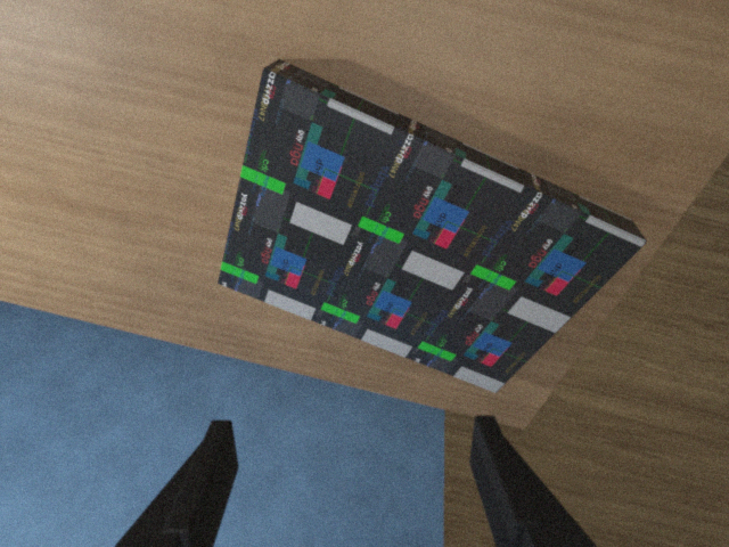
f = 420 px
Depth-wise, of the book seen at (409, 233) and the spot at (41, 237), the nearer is the book seen at (409, 233).
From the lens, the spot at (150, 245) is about 36.3 cm away.
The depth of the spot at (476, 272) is 29.3 cm.
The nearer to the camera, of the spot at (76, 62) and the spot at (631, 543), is the spot at (76, 62).
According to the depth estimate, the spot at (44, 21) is 26.6 cm from the camera.
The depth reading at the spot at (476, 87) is 24.9 cm.
